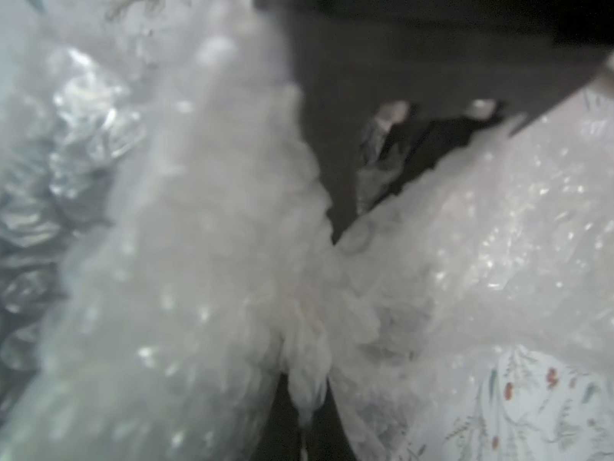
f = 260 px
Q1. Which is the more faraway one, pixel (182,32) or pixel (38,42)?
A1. pixel (182,32)

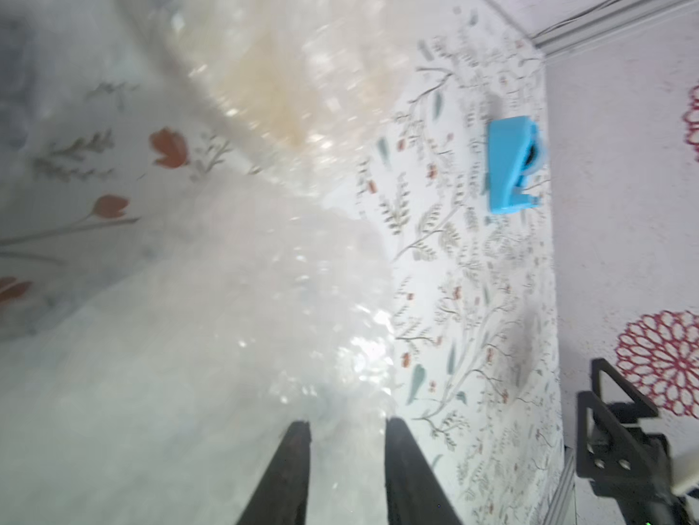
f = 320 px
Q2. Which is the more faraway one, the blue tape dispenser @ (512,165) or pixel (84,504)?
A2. the blue tape dispenser @ (512,165)

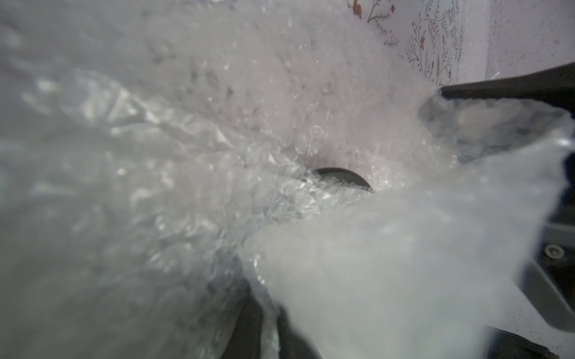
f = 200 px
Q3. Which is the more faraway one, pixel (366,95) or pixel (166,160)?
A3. pixel (366,95)

